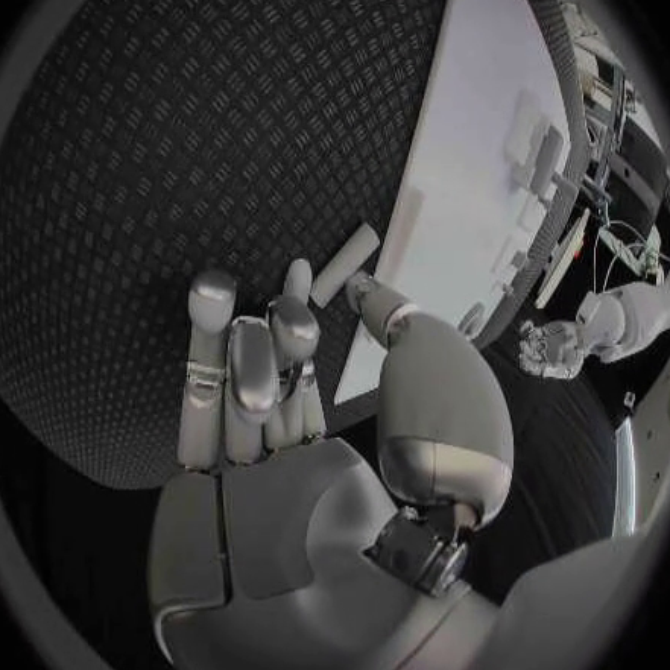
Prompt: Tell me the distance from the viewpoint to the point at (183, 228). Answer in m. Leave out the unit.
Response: 0.074

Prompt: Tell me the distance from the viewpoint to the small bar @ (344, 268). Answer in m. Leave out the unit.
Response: 0.119

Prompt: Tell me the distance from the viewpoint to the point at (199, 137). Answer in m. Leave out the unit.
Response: 0.056

